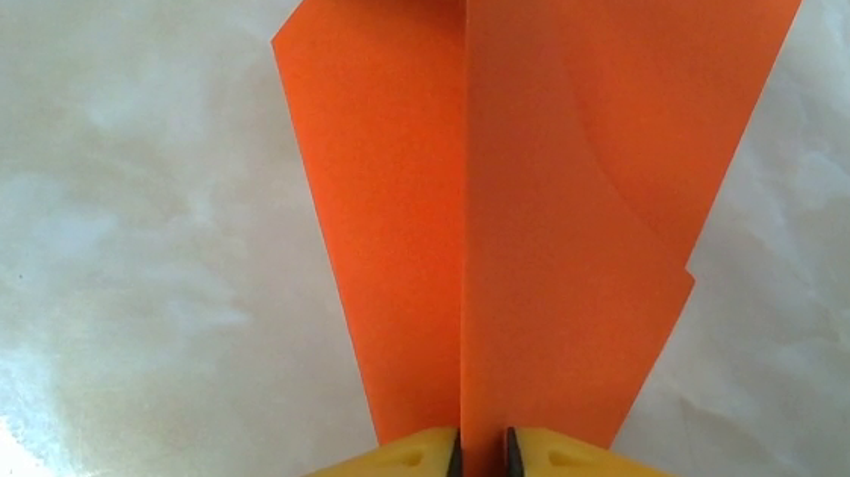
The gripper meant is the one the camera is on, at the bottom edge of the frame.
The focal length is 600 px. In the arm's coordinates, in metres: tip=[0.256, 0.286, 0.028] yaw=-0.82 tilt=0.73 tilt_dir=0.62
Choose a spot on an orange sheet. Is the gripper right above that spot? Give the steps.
Orange sheet: at (576, 165)
Spot straight below the gripper: (481, 451)
Gap right in the image ≈ 0.019 m
Gap up in the image ≈ 0.054 m
Image right, in the arm's axes = (cos(yaw), sin(yaw)) = (cos(-0.82), sin(-0.82)) = (0.682, -0.731)
Image up, in the arm's axes = (-sin(yaw), cos(yaw)) = (0.731, 0.682)
Move = gap right * image right + gap up * image up = 0.019 * (0.682, -0.731) + 0.054 * (0.731, 0.682) = (0.052, 0.023) m
Goal = tip + move = (0.256, 0.286) + (0.052, 0.023) = (0.308, 0.309) m
Length of the move = sqrt(0.052^2 + 0.023^2) = 0.057 m
Lined up (within 0.02 m)? 0.057 >= 0.02, so no
